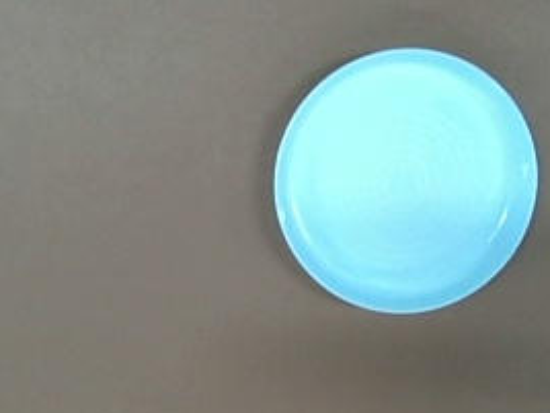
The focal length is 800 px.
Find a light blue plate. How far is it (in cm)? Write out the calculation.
Pixel: (409, 167)
Edge pixels: (406, 50), (406, 313)
Size in pixels = 313 - 50 = 263 px
True size ~ 18.6 cm
Distance = focal length * true size / size in pixels = 800 * 18.6 / 263 = 56.6 cm
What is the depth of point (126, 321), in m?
0.596
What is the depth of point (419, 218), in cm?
57.9
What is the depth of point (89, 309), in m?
0.594
